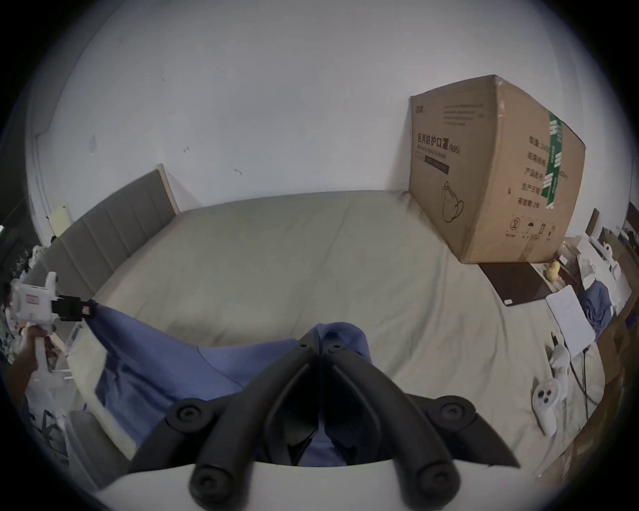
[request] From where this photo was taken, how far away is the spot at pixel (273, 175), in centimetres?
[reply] 94.7 centimetres
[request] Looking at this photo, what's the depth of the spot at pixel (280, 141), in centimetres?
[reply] 83.1 centimetres
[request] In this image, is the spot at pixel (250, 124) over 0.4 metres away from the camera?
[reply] Yes
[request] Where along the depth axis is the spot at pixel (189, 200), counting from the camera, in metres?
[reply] 1.064 metres
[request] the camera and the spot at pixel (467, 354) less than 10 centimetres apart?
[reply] No
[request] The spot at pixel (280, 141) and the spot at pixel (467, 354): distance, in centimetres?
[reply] 106.3 centimetres
